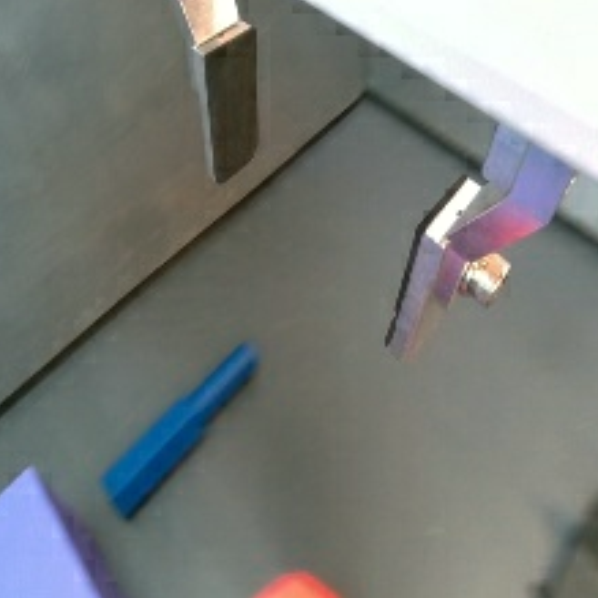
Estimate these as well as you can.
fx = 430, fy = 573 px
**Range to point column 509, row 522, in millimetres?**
roughly 228 millimetres

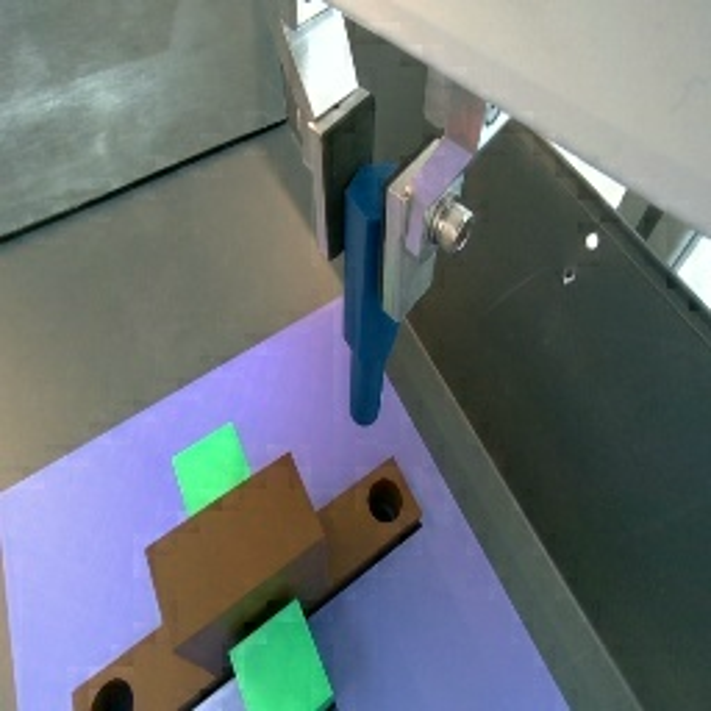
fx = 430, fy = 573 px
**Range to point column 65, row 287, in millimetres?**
roughly 375 millimetres

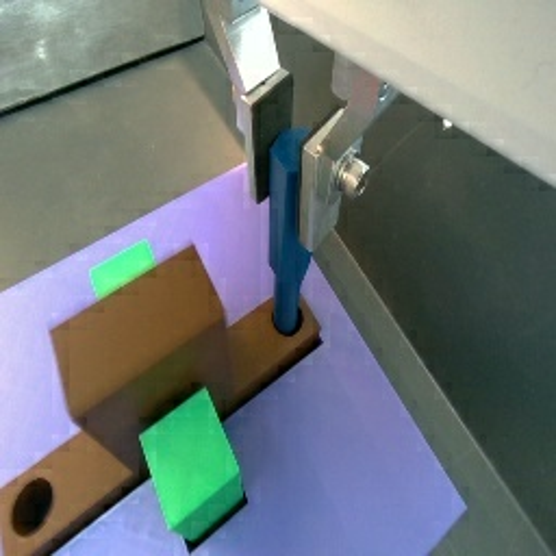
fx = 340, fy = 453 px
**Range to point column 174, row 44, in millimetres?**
roughly 425 millimetres

